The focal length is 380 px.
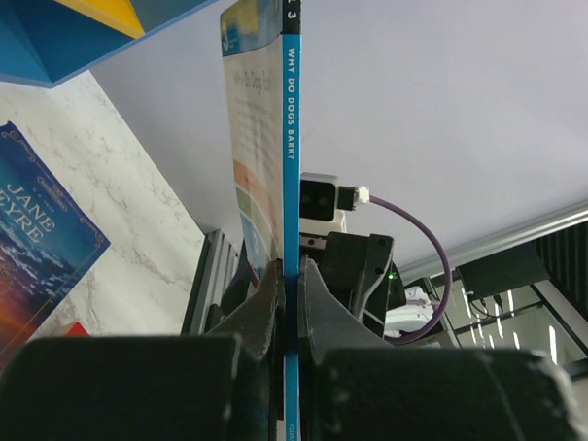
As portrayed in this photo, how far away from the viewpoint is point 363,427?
0.030m

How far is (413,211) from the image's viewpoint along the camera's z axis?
2.673ft

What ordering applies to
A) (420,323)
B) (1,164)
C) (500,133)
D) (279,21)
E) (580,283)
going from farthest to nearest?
1. (580,283)
2. (500,133)
3. (420,323)
4. (1,164)
5. (279,21)

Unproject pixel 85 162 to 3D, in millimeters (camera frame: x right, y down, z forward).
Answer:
(-261, -72, 474)

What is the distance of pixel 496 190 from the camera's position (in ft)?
2.612

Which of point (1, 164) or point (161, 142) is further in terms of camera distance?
point (161, 142)

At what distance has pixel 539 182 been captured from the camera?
2.598 ft

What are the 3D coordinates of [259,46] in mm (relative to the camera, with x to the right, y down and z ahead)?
(-12, -58, 125)

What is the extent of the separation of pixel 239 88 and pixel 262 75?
0.034 metres

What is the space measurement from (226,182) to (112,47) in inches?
13.62

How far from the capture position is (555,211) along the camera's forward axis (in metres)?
0.835

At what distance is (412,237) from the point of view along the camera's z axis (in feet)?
2.792

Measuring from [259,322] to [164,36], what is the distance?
2.060ft

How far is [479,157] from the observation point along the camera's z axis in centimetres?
75.2

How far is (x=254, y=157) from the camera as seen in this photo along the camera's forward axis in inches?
6.05

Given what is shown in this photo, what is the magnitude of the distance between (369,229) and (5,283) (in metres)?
0.669

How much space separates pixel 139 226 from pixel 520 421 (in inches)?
21.96

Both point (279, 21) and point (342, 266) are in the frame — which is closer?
point (279, 21)

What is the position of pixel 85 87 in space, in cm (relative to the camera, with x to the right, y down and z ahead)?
(-29.7, -18.8, 53.7)

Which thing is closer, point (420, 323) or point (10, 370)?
point (10, 370)

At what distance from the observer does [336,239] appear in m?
0.351

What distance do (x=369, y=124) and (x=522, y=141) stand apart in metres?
0.311

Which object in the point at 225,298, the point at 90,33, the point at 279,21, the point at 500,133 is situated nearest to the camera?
the point at 279,21
